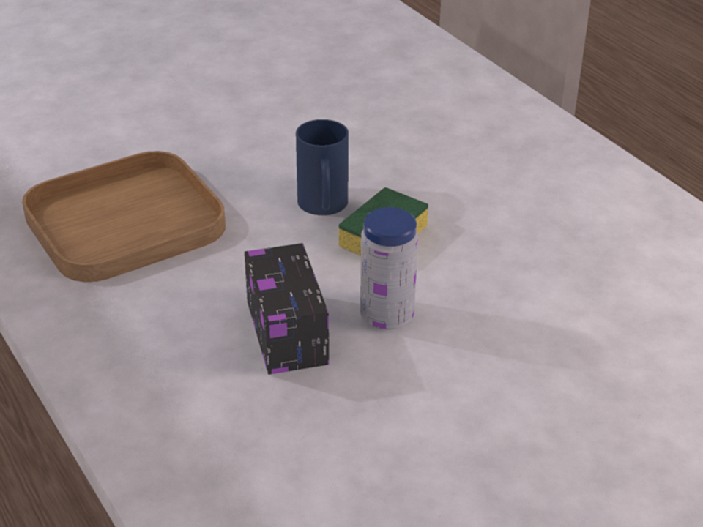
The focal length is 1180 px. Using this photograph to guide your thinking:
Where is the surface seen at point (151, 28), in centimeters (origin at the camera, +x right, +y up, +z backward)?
(-33.8, 39.8, -200.4)

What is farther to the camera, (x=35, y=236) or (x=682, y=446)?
(x=35, y=236)

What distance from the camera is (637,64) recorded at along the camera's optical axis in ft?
11.26

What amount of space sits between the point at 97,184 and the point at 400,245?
1.683ft

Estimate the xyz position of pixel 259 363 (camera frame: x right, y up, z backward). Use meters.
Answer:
(-0.104, -0.113, -1.341)

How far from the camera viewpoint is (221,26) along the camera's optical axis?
2.01 meters

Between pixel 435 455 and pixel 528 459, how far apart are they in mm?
96

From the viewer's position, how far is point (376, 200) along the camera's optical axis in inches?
60.59

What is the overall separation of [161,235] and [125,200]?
3.82 inches

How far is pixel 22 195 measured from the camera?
5.264ft

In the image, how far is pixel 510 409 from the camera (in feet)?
4.22

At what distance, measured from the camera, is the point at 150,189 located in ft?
5.29

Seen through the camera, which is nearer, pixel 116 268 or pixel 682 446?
pixel 682 446

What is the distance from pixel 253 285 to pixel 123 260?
0.695 feet

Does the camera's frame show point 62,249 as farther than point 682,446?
Yes

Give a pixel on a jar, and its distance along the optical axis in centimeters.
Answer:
(388, 268), 132.7 centimeters

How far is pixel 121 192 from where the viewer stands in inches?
63.19

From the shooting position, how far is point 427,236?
153.7 centimetres

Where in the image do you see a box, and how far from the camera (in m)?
(287,308), 1.297 m
